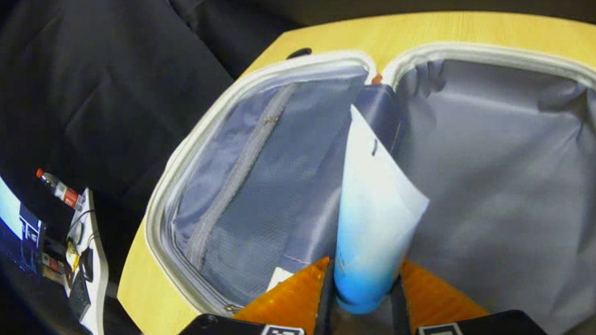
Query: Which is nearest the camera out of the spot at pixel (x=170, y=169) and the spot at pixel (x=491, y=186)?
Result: spot at pixel (x=491, y=186)
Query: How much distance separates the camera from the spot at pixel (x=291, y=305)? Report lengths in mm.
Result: 93
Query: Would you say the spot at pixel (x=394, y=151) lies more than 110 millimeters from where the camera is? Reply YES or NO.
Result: YES
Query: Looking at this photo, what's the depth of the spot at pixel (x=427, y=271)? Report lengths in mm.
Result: 109
